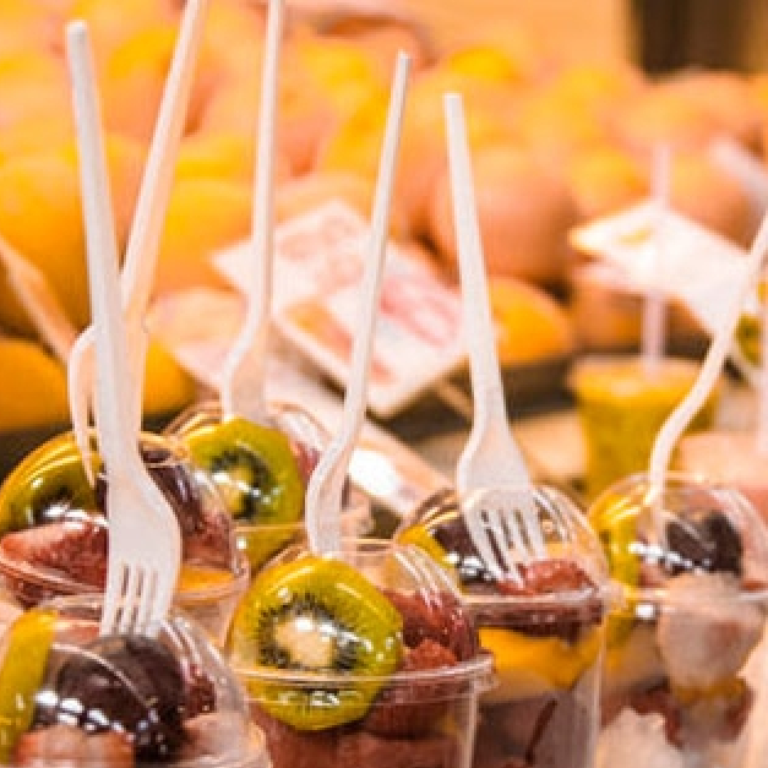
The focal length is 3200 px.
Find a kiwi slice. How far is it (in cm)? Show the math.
Location: (316, 641)
Edges: (279, 565), (354, 720)
Apparent size = √((354 - 279)² + (720 - 565)²) = 172 px
Actual size ≈ 5.0 cm
Depth = focal length · actual size / apparent size = 3200 · 5.0 / 172 = 93.0 cm
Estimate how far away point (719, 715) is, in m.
1.125
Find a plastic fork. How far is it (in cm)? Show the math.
Location: (116, 390)
Edges: (77, 22), (146, 625)
Apparent size = √((146 - 77)² + (625 - 22)²) = 607 px
Actual size ≈ 16.4 cm
Depth = focal length · actual size / apparent size = 3200 · 16.4 / 607 = 86.5 cm
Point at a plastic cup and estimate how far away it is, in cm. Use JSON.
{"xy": [529, 674], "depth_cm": 102.5}
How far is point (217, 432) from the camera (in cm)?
111.6
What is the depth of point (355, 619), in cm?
93.3
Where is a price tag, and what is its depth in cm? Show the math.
Location: (335, 305)
Edges: (244, 241), (450, 371)
Apparent size = √((450 - 244)² + (371 - 241)²) = 244 px
Actual size ≈ 10.8 cm
Depth = focal length · actual size / apparent size = 3200 · 10.8 / 244 = 141.6 cm
